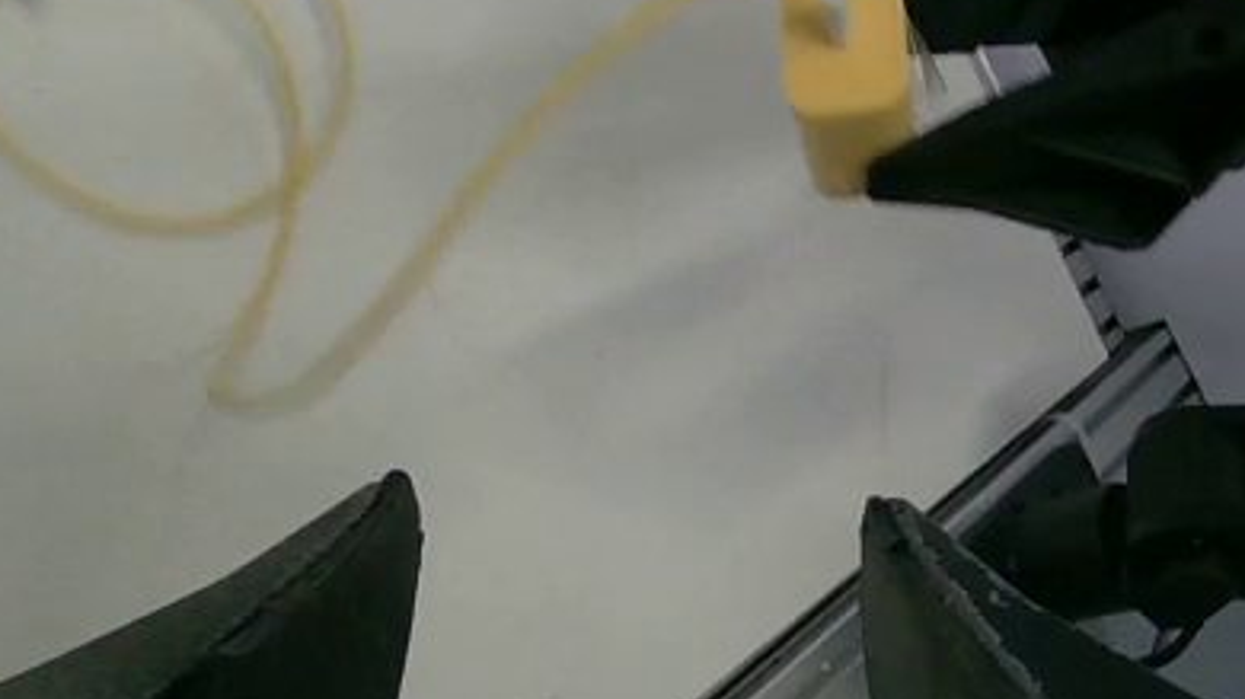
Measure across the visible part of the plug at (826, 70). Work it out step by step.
Actual size ≈ 2.8 cm
Edges: (782, 75), (910, 63)
Size in pixels = √((910 - 782)² + (75 - 63)²) = 129 px
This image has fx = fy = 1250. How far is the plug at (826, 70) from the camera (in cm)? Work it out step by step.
Depth = focal length · actual size / size in pixels = 1250 · 2.8 / 129 = 27.1 cm
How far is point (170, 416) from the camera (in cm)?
37.7
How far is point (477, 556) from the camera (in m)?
0.437
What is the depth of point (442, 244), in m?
0.466
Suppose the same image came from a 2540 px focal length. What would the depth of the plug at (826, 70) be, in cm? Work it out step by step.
Depth = focal length · actual size / size in pixels = 2540 · 2.8 / 129 = 55.1 cm
